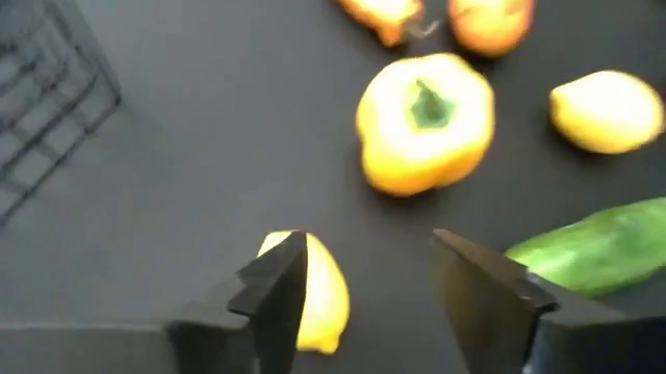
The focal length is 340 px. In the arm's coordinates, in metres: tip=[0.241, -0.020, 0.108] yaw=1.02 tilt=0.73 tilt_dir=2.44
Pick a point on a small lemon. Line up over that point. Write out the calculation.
Small lemon: at (316, 296)
Where the gripper would land: (336, 277)
Gap right in the picture ≈ -0.010 m
Gap up in the picture ≈ -0.010 m
Picture right, in the arm's axes = (cos(yaw), sin(yaw)) = (cos(1.02), sin(1.02)) = (0.523, 0.852)
Picture up, in the arm's axes = (-sin(yaw), cos(yaw)) = (-0.852, 0.523)
Move = gap right × picture right + gap up × picture up = -0.010 × (0.523, 0.852) + (-0.010) × (-0.852, 0.523) = (0.003, -0.014) m
Goal = tip + move = (0.241, -0.020) + (0.003, -0.014) = (0.244, -0.034) m
Length of the move = √(0.003² + (-0.014)²) = 0.014 m
Lined up to begin with (within 0.02 m)? 0.014 < 0.02, so yes
